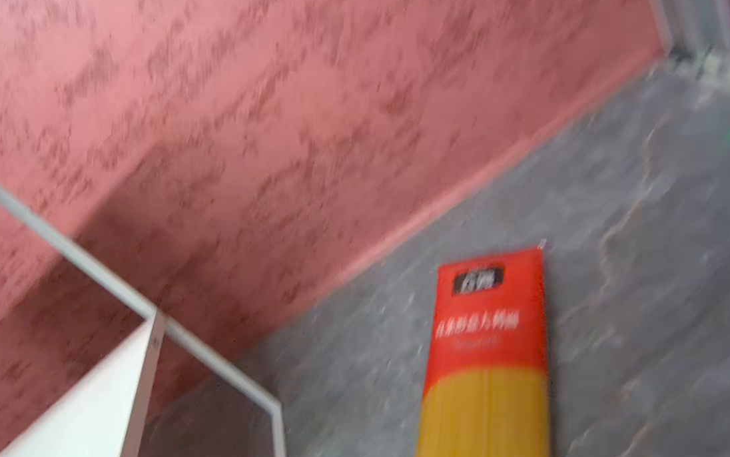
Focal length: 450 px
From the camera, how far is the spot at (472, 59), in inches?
18.1in
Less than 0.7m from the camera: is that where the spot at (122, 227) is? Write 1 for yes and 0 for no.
1
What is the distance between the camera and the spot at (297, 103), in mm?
448mm
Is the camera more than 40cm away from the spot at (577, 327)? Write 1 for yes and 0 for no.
0
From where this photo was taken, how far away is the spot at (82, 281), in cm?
49.6cm
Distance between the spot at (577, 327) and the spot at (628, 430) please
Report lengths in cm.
7.3cm
